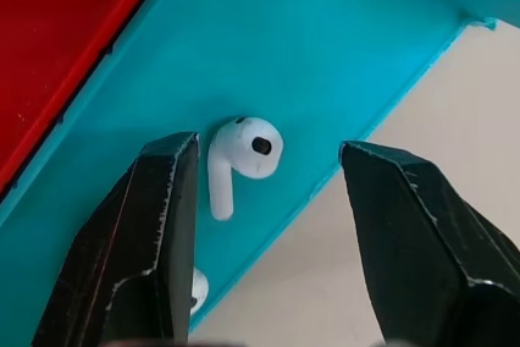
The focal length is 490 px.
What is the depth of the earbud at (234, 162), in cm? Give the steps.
Real size ≈ 2.4 cm
Edges: (209, 189), (272, 124)
Size in pixels = √((272 - 209)² + (189 - 124)²) = 91 px
Distance = focal length · real size / size in pixels = 490 · 2.4 / 91 = 12.9 cm
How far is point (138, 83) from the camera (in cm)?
11.4
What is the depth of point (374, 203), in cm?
9.0
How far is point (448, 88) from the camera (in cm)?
13.4
